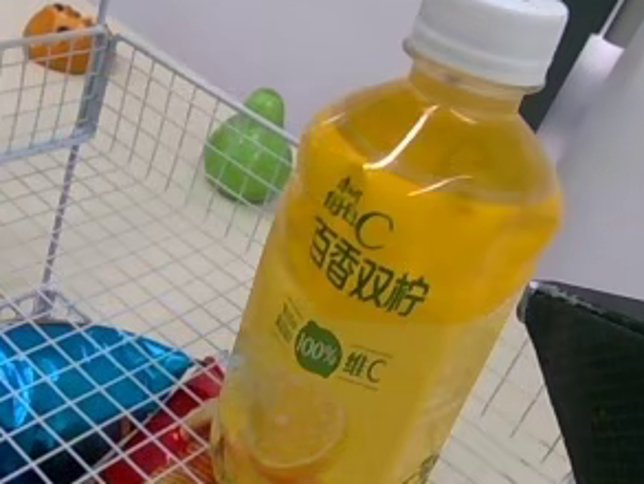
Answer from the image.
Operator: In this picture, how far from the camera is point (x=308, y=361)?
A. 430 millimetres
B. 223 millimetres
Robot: B. 223 millimetres
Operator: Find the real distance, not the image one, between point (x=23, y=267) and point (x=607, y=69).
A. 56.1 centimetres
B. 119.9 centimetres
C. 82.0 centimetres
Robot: A. 56.1 centimetres
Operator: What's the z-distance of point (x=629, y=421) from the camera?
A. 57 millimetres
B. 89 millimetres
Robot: B. 89 millimetres
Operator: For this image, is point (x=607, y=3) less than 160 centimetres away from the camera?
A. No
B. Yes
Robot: B. Yes
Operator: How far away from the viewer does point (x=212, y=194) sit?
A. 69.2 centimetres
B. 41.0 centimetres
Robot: A. 69.2 centimetres
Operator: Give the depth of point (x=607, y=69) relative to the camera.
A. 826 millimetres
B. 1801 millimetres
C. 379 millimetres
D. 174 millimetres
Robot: A. 826 millimetres
